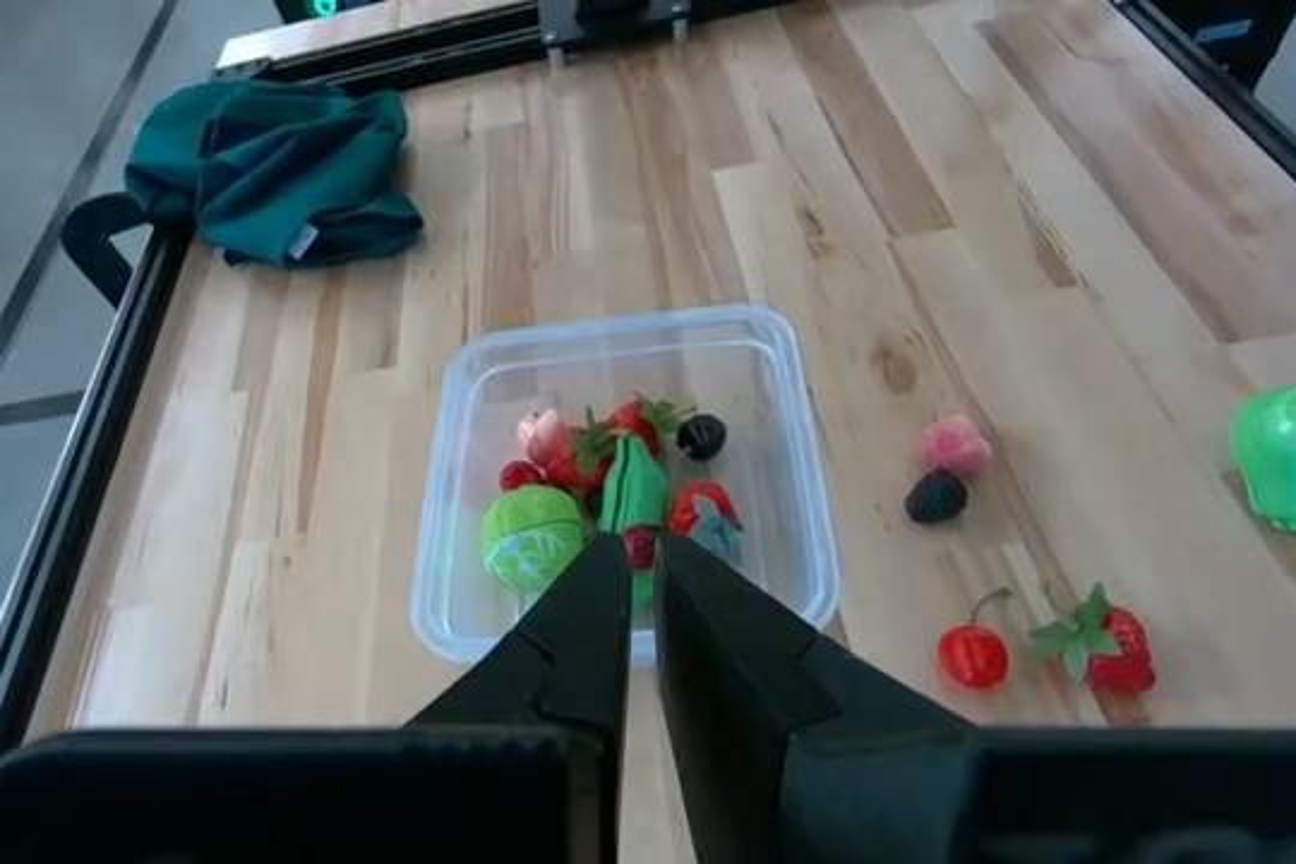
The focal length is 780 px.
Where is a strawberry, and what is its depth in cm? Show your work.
Location: (1095, 637)
Endpoints: (1074, 678), (1133, 615)
Size in pixels = sqrt((1133 - 1074)^2 + (678 - 615)^2) = 86 px
Actual size: about 3.3 cm
Depth = focal length * actual size / size in pixels = 780 * 3.3 / 86 = 29.9 cm
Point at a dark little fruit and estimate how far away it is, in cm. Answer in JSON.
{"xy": [702, 433], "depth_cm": 39.1}
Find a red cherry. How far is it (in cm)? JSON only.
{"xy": [519, 476], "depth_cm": 39.3}
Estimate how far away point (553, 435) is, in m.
0.400
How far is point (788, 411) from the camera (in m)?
0.365
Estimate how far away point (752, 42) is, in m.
0.636
